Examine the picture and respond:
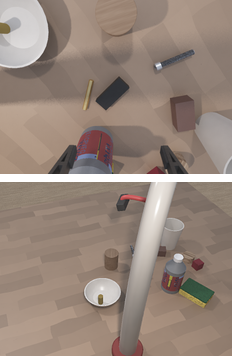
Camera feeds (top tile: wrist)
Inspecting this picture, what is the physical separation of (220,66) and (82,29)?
252 millimetres

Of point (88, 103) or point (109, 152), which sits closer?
point (109, 152)

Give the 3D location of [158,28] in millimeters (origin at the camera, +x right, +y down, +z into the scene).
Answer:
(71, -98, 248)

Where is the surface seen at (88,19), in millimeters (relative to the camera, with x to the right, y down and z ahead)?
(-46, -111, 245)

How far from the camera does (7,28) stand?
24.2 centimetres

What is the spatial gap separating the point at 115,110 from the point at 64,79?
0.113 metres

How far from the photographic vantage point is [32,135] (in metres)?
0.311

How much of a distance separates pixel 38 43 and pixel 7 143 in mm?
227

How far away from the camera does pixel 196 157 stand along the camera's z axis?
324mm

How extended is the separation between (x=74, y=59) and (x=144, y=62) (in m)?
0.124

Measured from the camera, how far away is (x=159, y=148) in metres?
0.317

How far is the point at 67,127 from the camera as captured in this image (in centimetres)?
30.5

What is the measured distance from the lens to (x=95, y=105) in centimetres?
29.0

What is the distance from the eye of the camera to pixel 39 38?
249 mm

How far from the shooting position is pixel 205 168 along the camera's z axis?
333 mm

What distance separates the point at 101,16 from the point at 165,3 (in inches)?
4.78

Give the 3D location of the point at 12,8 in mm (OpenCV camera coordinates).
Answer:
(-165, -125, 238)

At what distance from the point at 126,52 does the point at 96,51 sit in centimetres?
5.2

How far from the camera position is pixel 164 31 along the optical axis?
0.249m

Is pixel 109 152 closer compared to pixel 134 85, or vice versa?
pixel 109 152
